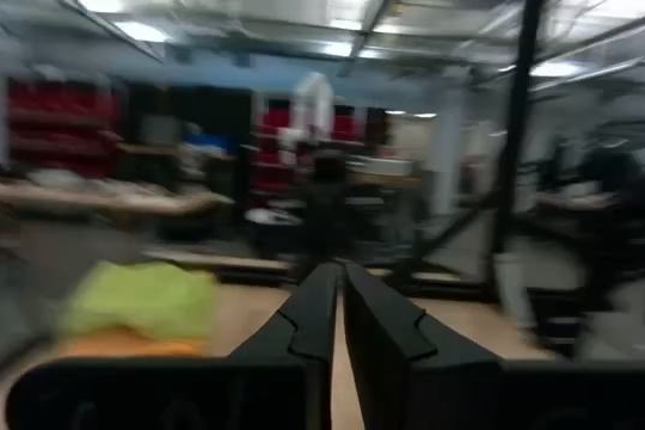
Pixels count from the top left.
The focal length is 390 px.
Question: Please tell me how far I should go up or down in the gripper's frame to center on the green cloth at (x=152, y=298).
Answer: Down 19.5 cm

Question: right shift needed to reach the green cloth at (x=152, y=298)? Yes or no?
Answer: No

